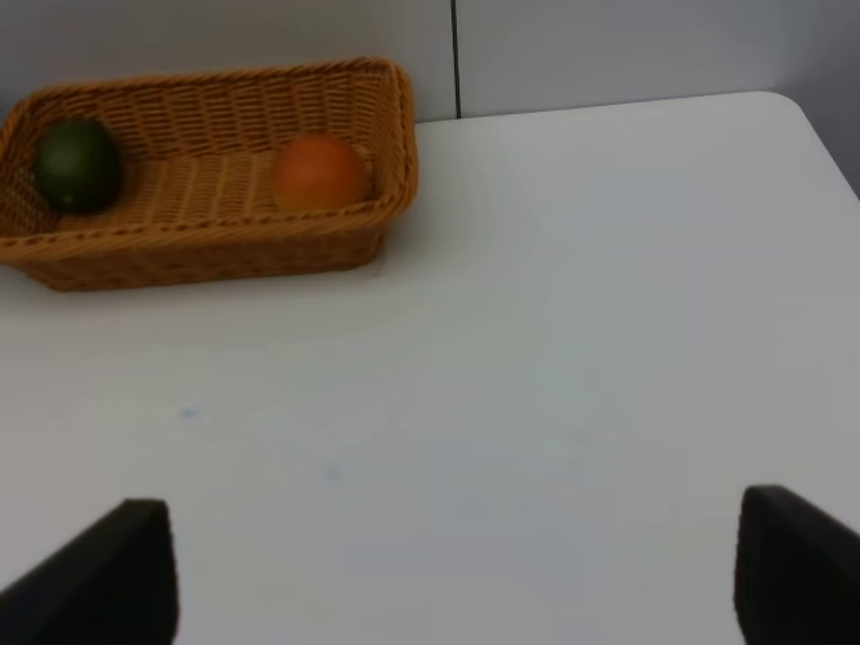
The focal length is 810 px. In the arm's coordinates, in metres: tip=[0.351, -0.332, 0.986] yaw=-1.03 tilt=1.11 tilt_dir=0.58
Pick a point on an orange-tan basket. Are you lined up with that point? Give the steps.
Orange-tan basket: pixel (202, 249)
Spot straight below the gripper: below the picture
Error right in the picture ≈ -0.165 m
Error up in the picture ≈ 0.315 m
Picture right, in the arm's axes = (cos(yaw), sin(yaw)) = (cos(-1.03), sin(-1.03)) = (0.515, -0.857)
Picture up, in the arm's axes = (-sin(yaw), cos(yaw)) = (0.857, 0.515)
Move = error right · picture right + error up · picture up = -0.165 · (0.515, -0.857) + 0.315 · (0.857, 0.515) = (0.185, 0.304) m
Target = tip + move = (0.351, -0.332) + (0.185, 0.304) = (0.536, -0.028) m
Length of the move = √(0.185² + 0.304²) = 0.356 m
Lined up (within 0.02 m)? 0.356 ≥ 0.02, so no
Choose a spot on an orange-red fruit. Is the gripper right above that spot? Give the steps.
Orange-red fruit: pixel (320, 171)
Spot straight below the gripper: below the picture
Error right in the picture ≈ -0.095 m
Error up in the picture ≈ 0.379 m
Picture right, in the arm's axes = (cos(yaw), sin(yaw)) = (cos(-1.03), sin(-1.03)) = (0.515, -0.857)
Picture up, in the arm's axes = (-sin(yaw), cos(yaw)) = (0.857, 0.515)
Move = error right · picture right + error up · picture up = -0.095 · (0.515, -0.857) + 0.379 · (0.857, 0.515) = (0.276, 0.277) m
Target = tip + move = (0.351, -0.332) + (0.276, 0.277) = (0.627, -0.055) m
Length of the move = √(0.276² + 0.277²) = 0.391 m
Lined up (within 0.02 m)? 0.391 ≥ 0.02, so no
